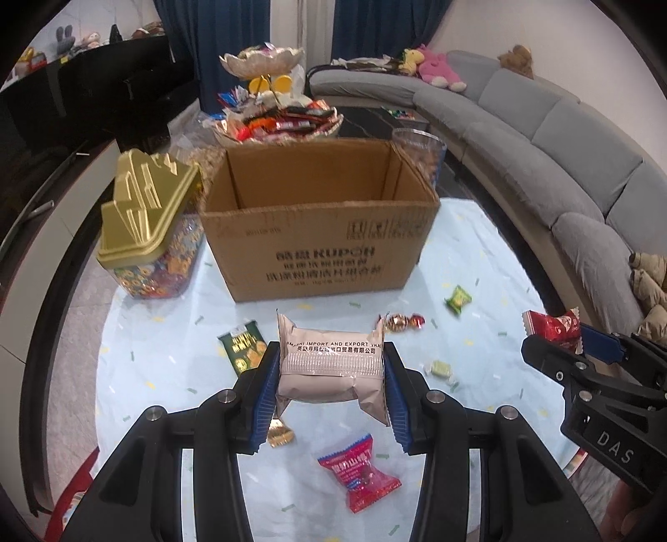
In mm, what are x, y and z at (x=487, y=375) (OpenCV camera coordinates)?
(202, 118, 272)

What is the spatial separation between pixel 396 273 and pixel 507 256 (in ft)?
0.886

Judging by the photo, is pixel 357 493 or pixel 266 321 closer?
pixel 357 493

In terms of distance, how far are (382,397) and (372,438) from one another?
0.533ft

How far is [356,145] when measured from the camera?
30.6cm

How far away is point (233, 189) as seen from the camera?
32.8cm

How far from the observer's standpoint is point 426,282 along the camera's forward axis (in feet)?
1.169

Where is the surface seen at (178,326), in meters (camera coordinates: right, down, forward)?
(-0.203, 0.058, 0.297)

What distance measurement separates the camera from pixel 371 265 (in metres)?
0.290

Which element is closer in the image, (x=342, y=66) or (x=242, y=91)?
(x=242, y=91)

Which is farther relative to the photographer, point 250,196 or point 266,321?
point 250,196

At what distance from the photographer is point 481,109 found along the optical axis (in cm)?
126.7

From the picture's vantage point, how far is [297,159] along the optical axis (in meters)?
0.313

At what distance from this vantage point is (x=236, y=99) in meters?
0.683

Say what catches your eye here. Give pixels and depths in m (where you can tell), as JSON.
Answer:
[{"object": "red packet", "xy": [359, 471], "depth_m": 0.190}, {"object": "gold-lidded candy jar", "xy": [150, 229], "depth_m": 0.250}, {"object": "grey sofa", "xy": [563, 167]}, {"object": "open cardboard box", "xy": [321, 250], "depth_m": 0.258}, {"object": "beige snack packet", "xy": [332, 367], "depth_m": 0.096}, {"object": "green packet", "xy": [244, 346], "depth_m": 0.277}]

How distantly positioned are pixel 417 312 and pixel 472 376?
114mm

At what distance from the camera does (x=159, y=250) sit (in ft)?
0.840

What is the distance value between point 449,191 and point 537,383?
1.450ft
